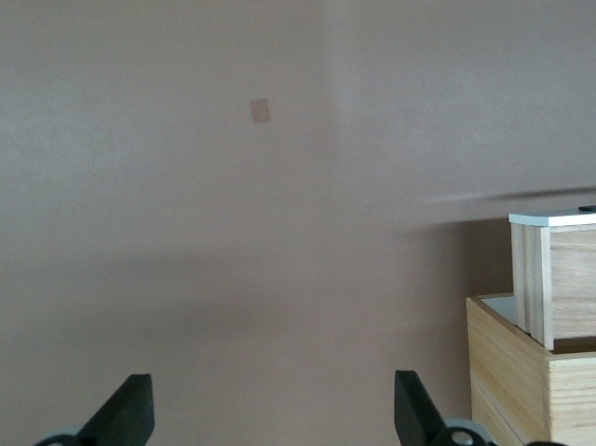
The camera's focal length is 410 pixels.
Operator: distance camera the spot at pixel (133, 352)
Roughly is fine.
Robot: 24 in
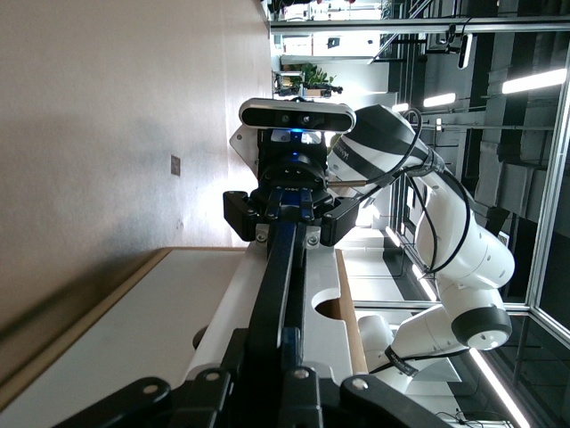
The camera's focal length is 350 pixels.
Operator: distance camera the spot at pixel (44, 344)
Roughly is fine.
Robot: 9 in
